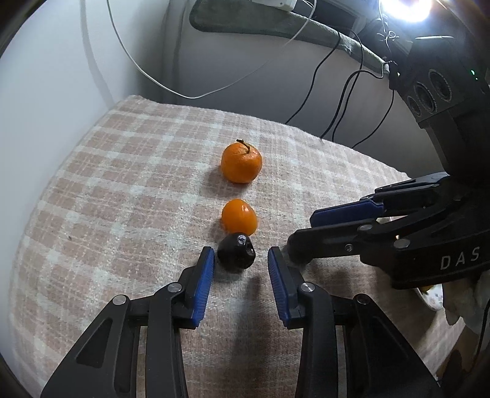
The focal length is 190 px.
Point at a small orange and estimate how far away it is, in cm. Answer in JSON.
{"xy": [239, 216], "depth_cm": 12.9}
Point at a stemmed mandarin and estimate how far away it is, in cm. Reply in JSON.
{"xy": [242, 164], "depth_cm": 15.3}
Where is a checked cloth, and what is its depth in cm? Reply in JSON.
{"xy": [129, 190], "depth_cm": 13.8}
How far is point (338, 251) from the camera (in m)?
0.105
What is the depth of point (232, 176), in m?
0.159
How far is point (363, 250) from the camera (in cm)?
8.6
